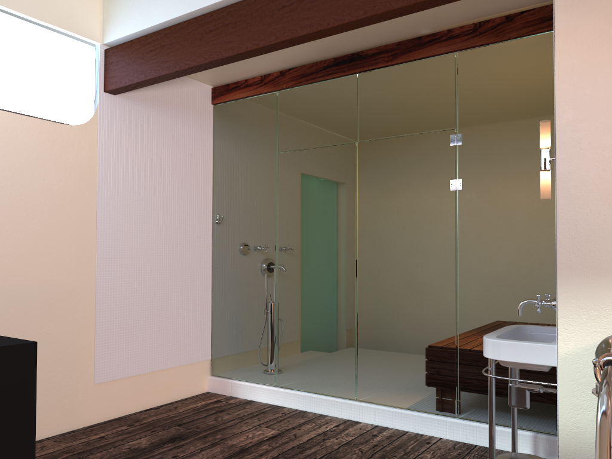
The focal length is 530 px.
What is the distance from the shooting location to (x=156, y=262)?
3.88 m

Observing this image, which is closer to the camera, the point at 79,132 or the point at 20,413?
the point at 20,413

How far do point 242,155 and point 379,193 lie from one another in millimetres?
1263

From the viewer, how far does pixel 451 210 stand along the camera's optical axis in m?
3.23

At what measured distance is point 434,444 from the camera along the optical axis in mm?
3133

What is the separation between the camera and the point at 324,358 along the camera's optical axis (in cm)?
374

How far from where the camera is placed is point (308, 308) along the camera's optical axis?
382 centimetres

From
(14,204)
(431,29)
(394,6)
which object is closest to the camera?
(394,6)

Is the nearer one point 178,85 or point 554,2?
point 554,2

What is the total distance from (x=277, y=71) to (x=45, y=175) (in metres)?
1.85

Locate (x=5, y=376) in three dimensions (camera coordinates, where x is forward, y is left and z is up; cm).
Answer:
(192, 109, -46)

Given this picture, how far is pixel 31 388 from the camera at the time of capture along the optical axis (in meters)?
2.01

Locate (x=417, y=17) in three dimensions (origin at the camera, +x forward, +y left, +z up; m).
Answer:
(3.17, -0.67, 1.40)

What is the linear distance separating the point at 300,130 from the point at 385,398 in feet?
6.51

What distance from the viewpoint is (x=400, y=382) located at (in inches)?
135

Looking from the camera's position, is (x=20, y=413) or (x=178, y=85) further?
(x=178, y=85)

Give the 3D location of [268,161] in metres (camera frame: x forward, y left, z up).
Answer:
(4.06, 0.29, 0.68)

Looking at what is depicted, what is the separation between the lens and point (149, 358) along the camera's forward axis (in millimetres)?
3843

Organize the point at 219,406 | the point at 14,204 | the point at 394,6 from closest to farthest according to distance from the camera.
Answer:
the point at 394,6
the point at 14,204
the point at 219,406

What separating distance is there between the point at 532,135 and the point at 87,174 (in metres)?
2.74

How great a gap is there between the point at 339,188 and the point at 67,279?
1871 mm

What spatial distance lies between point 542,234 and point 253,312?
2149 millimetres

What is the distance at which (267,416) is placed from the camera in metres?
3.68
